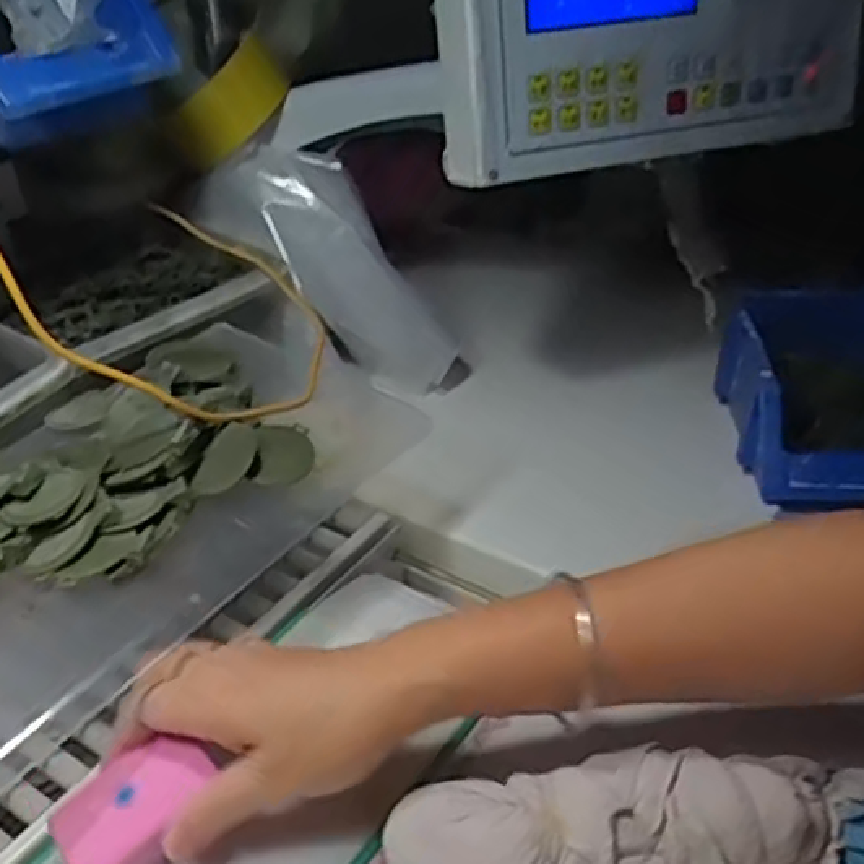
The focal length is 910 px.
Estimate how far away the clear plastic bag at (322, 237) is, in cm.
69.0
